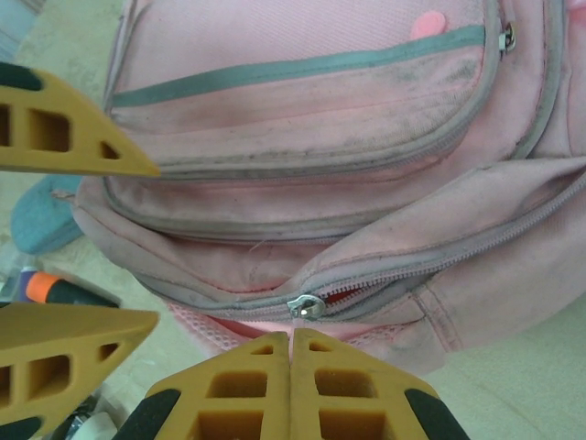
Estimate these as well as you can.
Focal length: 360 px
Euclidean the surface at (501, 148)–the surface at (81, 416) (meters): 0.318
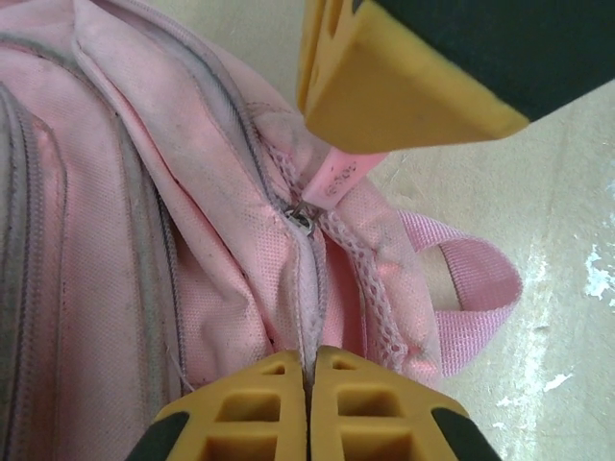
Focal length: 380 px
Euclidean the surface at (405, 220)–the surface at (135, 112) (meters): 0.100
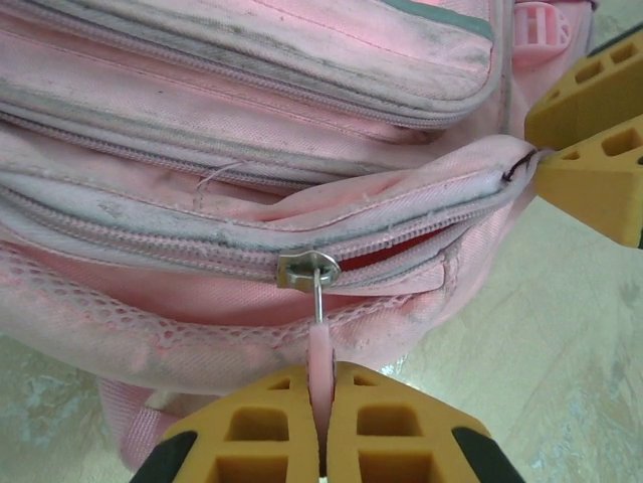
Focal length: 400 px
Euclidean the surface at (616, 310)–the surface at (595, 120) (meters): 0.191
